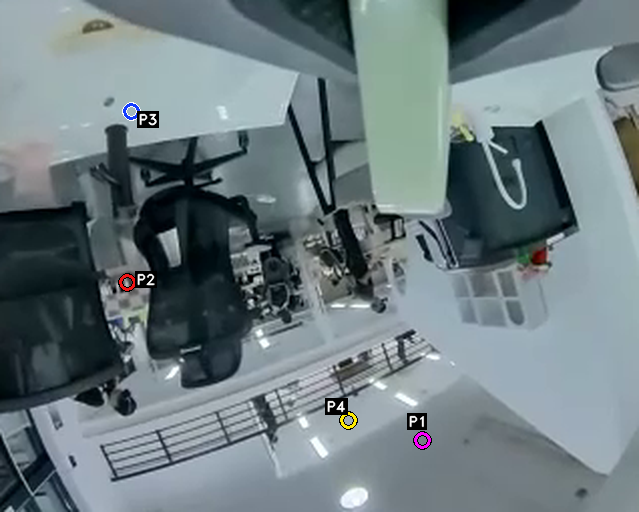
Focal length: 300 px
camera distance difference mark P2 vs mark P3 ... 1.85 m
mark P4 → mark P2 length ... 6.02 m
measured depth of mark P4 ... 6.69 m
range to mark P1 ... 6.04 m
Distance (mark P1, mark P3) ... 7.54 m
